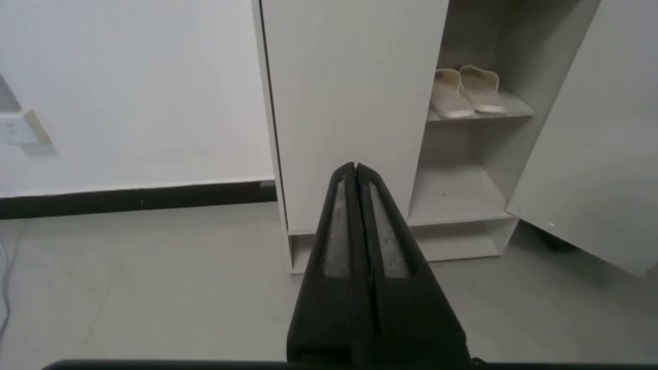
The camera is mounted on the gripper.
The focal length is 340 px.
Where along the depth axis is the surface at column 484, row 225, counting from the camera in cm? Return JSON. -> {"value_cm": 80.3}
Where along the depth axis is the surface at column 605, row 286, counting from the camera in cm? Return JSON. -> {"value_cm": 73.1}
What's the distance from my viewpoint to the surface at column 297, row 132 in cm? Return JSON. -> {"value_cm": 49.9}
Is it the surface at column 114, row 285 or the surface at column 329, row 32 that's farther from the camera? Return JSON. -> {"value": "surface at column 114, row 285"}
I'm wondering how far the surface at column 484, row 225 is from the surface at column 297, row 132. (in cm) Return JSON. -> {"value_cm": 54.5}
